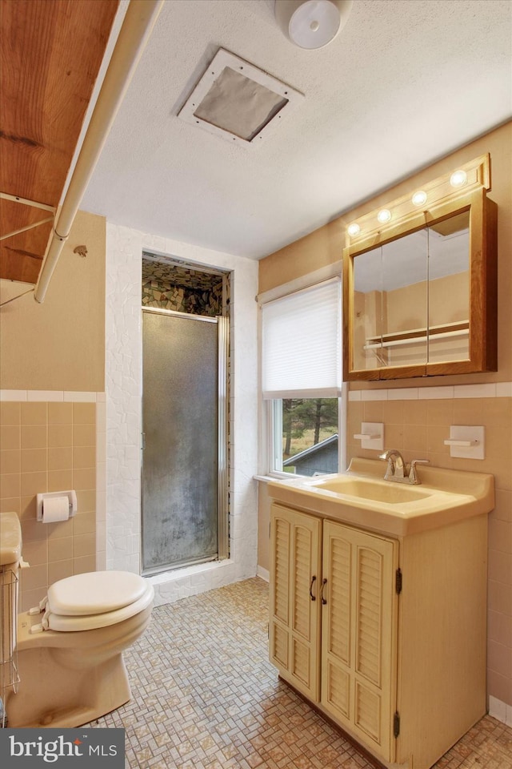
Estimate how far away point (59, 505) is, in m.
2.104
